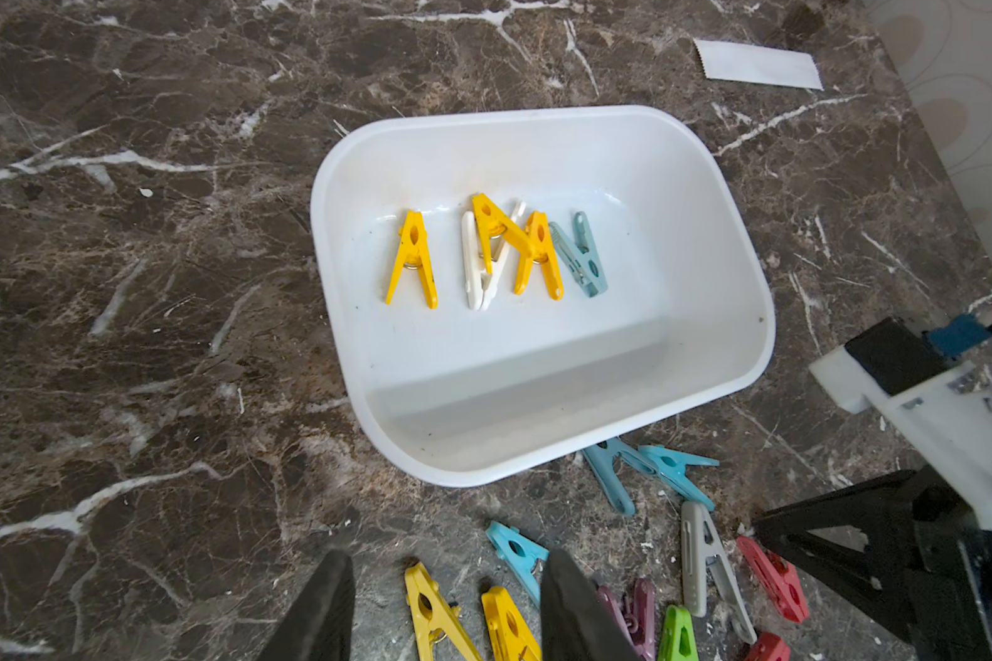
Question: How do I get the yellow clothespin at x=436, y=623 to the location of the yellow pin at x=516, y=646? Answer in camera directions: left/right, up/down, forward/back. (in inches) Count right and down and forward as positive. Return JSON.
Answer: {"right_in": 1.6, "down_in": 0.6, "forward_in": 0.2}

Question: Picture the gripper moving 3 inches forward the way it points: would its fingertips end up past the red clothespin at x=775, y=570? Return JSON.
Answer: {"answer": false}

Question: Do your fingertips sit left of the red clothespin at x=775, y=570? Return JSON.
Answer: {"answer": true}

